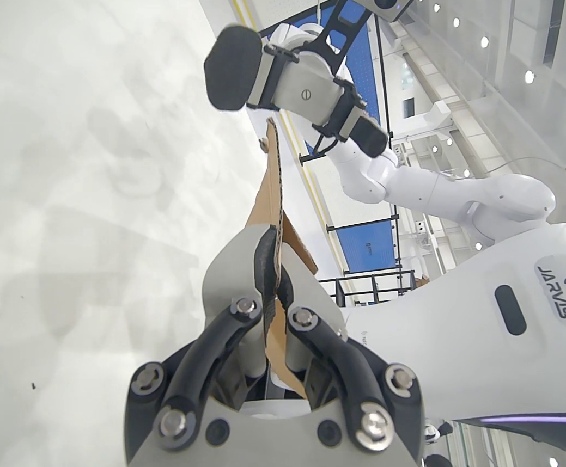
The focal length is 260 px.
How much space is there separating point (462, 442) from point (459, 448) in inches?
4.70

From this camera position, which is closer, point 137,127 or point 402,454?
point 402,454

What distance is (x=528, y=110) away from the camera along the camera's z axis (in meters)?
4.000

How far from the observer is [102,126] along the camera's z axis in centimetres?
26.2

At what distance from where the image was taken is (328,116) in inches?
9.75

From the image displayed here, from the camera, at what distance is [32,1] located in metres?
0.205

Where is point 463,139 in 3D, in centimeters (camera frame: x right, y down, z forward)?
(352.8, -184.1, 513.7)

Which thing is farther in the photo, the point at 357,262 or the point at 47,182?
the point at 357,262

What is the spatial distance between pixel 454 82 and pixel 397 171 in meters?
6.522

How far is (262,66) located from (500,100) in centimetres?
621.3

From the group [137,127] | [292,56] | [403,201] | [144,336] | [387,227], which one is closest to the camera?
[292,56]

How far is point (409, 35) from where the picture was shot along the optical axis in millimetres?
5916

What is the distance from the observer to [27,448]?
148 mm

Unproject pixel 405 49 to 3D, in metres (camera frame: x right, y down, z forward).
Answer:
(2.683, -4.026, 5.778)

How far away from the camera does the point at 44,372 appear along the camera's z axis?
0.173m

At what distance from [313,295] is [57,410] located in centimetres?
22.5

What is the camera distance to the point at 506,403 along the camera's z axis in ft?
0.993

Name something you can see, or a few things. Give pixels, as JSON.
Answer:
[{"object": "cardboard", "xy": [270, 191]}]
